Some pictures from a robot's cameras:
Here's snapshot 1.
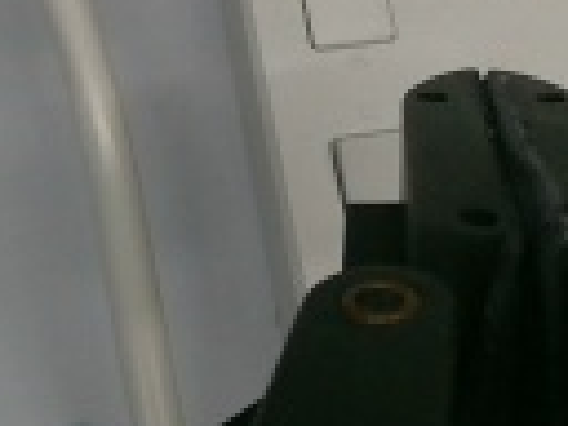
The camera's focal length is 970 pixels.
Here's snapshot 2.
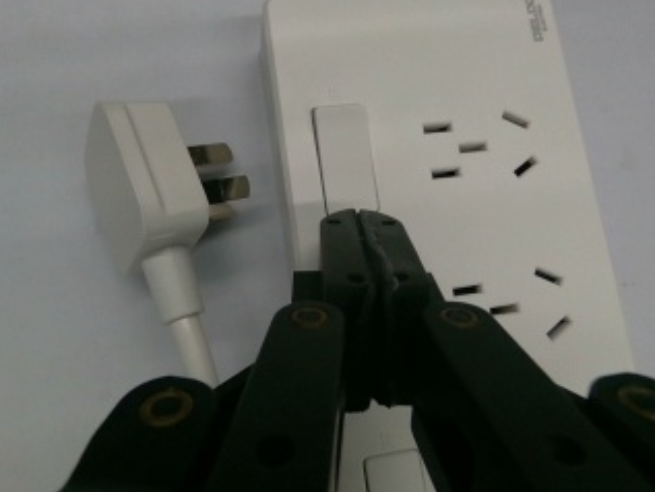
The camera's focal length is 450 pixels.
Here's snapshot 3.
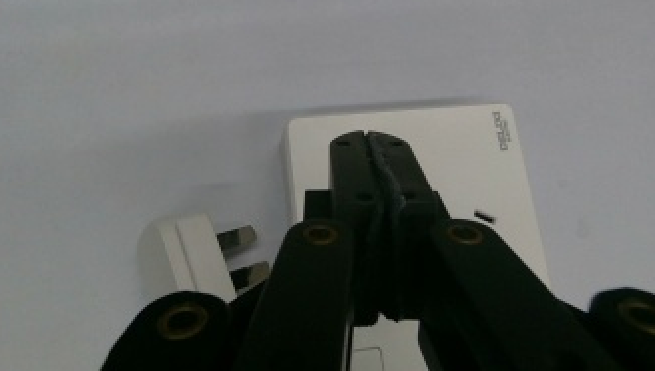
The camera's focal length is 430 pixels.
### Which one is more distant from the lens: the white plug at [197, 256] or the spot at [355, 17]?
the spot at [355, 17]

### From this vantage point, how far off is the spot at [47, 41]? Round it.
0.17 m

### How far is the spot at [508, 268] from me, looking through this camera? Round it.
0.07 m

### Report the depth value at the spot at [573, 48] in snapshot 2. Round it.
0.16 m

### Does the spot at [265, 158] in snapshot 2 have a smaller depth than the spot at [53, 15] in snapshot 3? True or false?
true

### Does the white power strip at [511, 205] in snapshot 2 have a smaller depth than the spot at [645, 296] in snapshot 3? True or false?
false

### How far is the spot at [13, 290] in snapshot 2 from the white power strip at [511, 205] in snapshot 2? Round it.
0.14 m

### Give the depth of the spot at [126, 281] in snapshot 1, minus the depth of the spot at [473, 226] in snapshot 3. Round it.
0.06 m

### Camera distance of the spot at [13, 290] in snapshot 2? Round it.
0.12 m

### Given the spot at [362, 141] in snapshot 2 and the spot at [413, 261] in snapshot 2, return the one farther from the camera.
the spot at [362, 141] in snapshot 2

